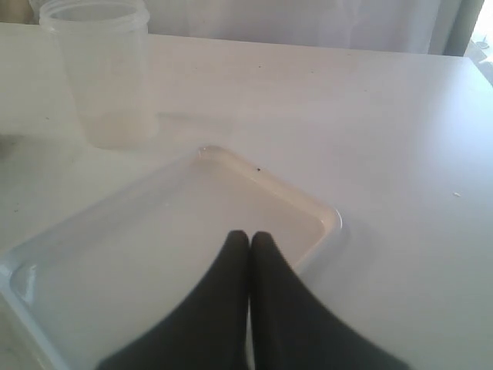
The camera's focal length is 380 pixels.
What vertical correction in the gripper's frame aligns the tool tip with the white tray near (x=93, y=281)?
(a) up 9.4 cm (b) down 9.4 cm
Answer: (b)
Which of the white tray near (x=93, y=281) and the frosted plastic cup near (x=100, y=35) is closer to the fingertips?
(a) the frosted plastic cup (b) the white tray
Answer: (b)
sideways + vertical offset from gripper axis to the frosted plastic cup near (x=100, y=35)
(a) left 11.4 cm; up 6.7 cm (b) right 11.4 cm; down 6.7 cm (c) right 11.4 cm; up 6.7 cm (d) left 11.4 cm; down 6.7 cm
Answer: (a)
